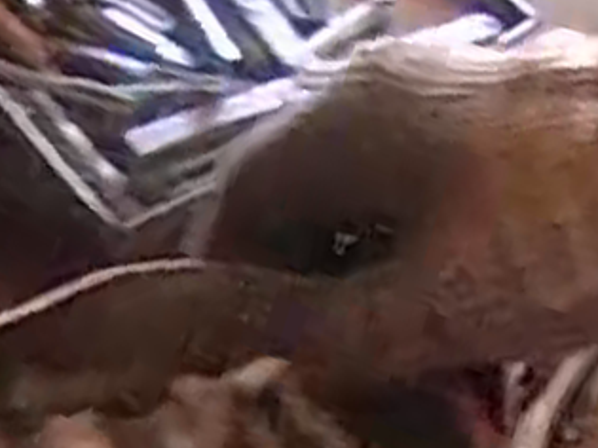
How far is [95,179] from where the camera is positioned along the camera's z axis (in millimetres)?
436

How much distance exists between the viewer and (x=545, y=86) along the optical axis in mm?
343

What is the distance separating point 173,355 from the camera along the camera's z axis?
0.401m

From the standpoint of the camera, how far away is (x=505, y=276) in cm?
34.4

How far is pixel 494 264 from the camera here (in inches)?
13.55

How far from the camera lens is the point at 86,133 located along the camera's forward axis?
17.35 inches

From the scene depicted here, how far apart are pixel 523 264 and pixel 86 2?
19.2 cm

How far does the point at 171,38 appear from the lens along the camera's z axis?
0.469 meters

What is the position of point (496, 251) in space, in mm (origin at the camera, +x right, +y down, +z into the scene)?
(44, 6, 343)

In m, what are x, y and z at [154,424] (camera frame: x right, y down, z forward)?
(-0.038, 0.053, 0.401)

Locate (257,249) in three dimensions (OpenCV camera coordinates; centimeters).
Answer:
(-1.1, 0.7, 38.9)

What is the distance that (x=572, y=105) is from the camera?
33.8 cm

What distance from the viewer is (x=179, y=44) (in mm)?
466

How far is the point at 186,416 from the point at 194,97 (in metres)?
0.100
